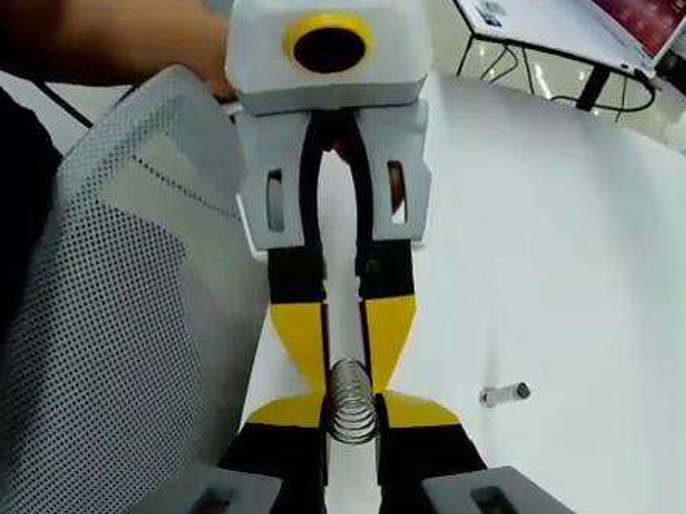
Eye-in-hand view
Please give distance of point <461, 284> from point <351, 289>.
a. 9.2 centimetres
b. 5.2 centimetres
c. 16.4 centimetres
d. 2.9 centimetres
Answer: a
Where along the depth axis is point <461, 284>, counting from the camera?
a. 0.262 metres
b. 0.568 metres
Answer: a
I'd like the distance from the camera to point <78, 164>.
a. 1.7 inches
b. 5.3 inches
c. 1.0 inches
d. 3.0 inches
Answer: b
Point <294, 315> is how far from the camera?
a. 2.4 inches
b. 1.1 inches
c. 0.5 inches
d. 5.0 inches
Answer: d
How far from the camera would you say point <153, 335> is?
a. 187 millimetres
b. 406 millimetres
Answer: a
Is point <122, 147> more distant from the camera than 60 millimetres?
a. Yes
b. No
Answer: a
